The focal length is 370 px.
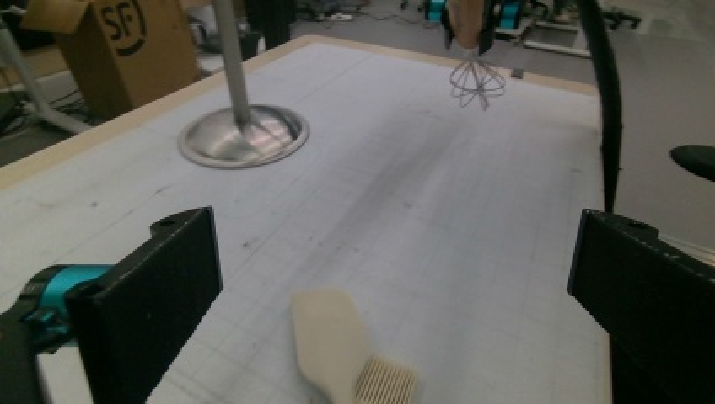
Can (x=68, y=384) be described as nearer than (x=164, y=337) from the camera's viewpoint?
No

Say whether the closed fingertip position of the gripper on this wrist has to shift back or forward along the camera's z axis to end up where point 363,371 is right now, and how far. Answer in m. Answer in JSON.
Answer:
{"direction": "forward", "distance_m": 0.100}

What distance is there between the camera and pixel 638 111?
196.5 cm

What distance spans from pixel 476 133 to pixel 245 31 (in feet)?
7.291

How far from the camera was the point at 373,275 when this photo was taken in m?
0.274

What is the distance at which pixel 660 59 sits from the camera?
265.4 cm

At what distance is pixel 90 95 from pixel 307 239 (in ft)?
6.183

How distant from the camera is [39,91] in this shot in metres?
1.563

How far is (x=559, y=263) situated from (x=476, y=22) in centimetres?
19.2

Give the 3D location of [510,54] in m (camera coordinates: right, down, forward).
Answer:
(1.147, -1.108, 2.744)

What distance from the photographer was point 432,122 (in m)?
0.470

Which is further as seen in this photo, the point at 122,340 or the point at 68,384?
the point at 68,384

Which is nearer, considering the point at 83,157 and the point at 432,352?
the point at 432,352

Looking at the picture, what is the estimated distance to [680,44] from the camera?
2.968 m

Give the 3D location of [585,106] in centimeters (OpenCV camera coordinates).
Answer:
(32.9, -13.7, 52.4)

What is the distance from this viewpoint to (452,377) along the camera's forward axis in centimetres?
21.6

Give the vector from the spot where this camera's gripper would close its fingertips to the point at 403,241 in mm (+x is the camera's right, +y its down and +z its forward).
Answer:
(28, 26, 188)

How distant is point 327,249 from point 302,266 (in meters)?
0.025

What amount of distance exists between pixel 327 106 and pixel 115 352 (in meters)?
0.460

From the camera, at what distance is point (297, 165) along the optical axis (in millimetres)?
382

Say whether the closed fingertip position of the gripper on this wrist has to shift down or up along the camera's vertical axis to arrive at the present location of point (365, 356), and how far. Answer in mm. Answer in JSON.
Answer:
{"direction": "down", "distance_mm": 84}

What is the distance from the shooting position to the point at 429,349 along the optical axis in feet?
0.754

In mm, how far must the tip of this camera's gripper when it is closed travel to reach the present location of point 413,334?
150

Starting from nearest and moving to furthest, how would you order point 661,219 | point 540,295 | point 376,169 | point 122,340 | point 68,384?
point 122,340 < point 68,384 < point 540,295 < point 376,169 < point 661,219

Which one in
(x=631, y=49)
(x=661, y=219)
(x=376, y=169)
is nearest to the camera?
(x=376, y=169)

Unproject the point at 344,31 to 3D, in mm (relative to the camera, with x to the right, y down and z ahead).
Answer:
(-103, -1348, 2883)

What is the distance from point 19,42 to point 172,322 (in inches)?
105.85
